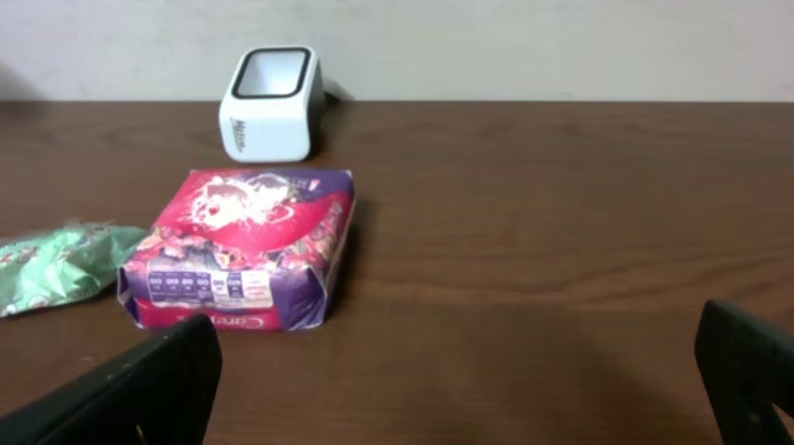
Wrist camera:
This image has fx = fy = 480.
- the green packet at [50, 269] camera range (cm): 30
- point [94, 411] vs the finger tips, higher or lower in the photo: lower
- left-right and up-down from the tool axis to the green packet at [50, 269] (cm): left: 26, then down: 11
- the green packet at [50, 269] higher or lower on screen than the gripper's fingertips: higher
